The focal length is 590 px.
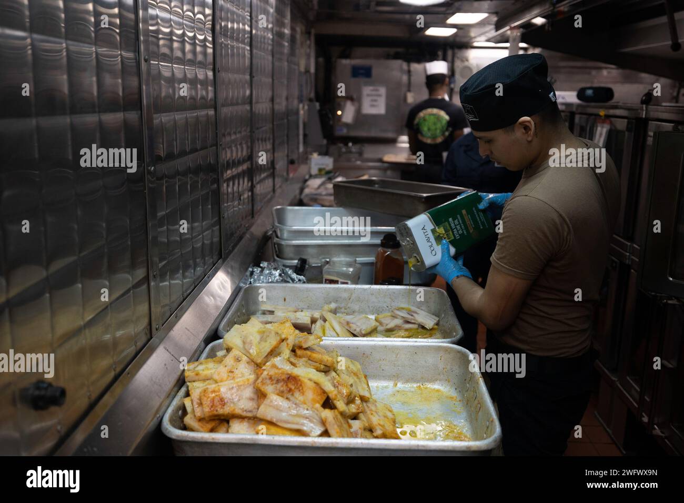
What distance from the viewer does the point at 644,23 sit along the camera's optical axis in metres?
3.86

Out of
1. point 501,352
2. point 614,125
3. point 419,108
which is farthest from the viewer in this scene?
point 419,108

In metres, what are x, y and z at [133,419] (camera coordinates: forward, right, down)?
(1.35, -0.48, 0.39)

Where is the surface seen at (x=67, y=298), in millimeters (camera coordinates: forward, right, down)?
(1108, -515, 88)

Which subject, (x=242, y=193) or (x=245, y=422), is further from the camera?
(x=242, y=193)

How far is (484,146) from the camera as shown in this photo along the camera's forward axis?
6.11 feet

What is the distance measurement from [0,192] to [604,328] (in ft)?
12.0

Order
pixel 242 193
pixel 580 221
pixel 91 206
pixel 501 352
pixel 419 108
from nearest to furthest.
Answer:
pixel 91 206 → pixel 580 221 → pixel 501 352 → pixel 242 193 → pixel 419 108

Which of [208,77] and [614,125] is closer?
[208,77]

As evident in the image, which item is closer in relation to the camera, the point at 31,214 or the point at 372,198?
the point at 31,214

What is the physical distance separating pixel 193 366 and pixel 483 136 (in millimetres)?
1100

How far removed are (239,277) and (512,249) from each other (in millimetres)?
1270

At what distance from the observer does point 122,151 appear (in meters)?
1.36

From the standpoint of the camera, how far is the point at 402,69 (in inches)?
298

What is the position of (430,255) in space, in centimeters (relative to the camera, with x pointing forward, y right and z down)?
(223, 33, 1)

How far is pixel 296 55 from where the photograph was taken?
569 cm

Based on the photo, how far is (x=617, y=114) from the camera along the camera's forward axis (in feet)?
11.9

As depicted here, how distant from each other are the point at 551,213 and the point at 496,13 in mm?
4388

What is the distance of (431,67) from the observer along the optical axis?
20.9 feet

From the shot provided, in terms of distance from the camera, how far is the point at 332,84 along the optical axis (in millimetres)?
7672

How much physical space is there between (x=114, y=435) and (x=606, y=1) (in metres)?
3.35

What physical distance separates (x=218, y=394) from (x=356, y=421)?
0.35 m
